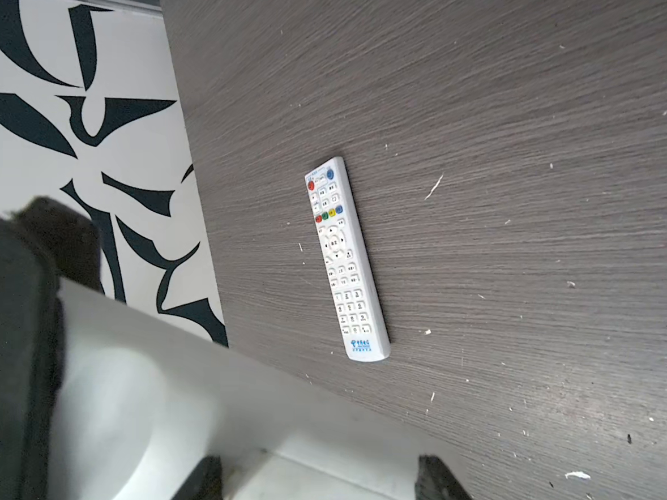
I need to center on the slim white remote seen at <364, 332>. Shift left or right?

right

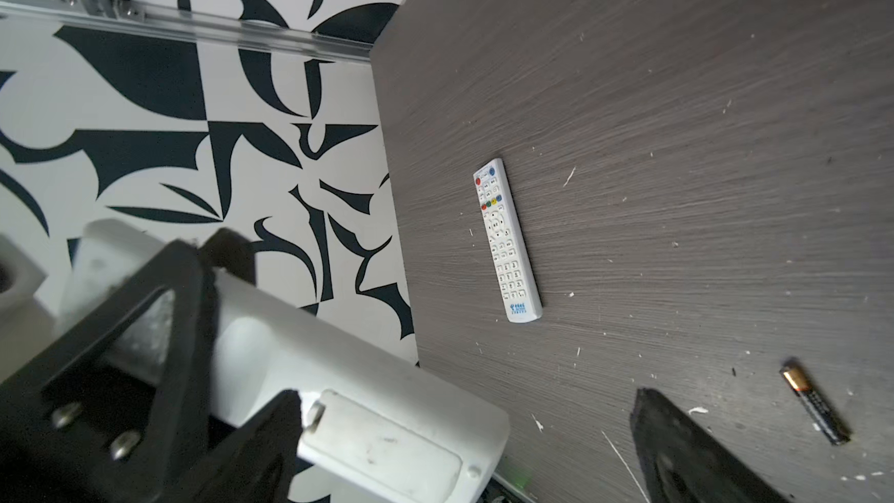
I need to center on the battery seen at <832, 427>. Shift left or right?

right

